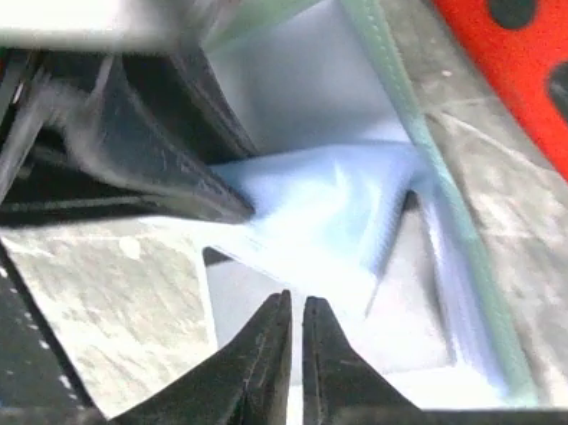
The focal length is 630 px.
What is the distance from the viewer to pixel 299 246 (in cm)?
20.2

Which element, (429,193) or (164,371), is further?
(164,371)

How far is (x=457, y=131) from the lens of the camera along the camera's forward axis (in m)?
0.188

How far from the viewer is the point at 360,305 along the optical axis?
20.0 centimetres

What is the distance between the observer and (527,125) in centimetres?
16.6

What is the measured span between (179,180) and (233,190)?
0.099ft

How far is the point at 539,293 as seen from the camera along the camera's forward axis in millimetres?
190

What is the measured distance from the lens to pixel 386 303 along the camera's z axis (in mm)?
204

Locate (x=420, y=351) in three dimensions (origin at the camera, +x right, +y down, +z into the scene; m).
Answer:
(0.047, 0.047, 0.208)

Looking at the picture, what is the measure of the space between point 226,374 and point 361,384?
20 mm

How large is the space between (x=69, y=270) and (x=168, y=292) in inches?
2.18

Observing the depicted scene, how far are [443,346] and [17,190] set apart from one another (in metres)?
0.139

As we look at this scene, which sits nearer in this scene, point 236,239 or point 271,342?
point 271,342

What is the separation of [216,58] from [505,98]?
10.1 centimetres

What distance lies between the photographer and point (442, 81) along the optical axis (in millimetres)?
186

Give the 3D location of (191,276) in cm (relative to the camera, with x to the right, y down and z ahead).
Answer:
(-3.7, 2.6, 25.4)

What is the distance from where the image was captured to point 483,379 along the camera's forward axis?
205 mm

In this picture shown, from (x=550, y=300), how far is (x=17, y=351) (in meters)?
0.258

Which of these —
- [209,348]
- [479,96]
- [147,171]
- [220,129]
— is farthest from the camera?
[209,348]

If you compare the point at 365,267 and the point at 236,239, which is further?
the point at 236,239

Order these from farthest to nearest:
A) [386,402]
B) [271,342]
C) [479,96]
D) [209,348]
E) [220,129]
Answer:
[209,348] → [220,129] → [479,96] → [271,342] → [386,402]

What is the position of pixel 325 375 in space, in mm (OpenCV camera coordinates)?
(6, 24, 92)

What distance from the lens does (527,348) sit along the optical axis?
0.644 ft
